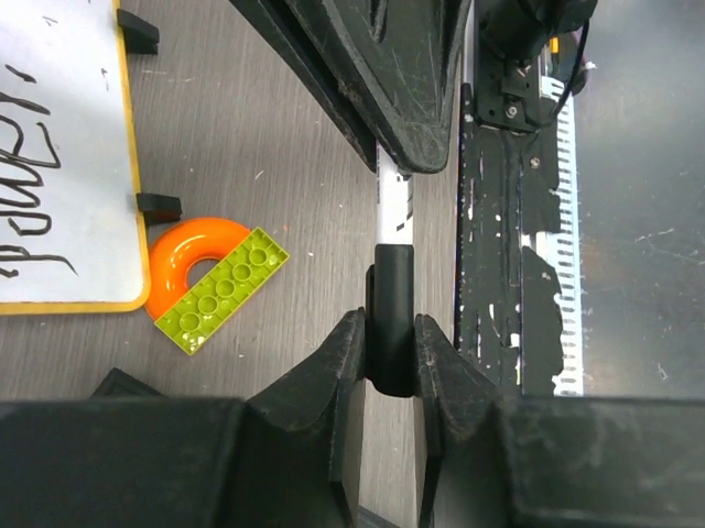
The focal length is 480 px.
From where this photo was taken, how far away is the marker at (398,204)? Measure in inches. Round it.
About 5 in
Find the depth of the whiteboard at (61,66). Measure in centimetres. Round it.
About 31 cm
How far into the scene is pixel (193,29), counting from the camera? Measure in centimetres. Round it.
About 41 cm
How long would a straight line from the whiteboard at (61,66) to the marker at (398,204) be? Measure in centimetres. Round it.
About 29 cm
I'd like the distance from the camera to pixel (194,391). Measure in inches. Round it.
About 14 in
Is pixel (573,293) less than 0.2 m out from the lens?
No
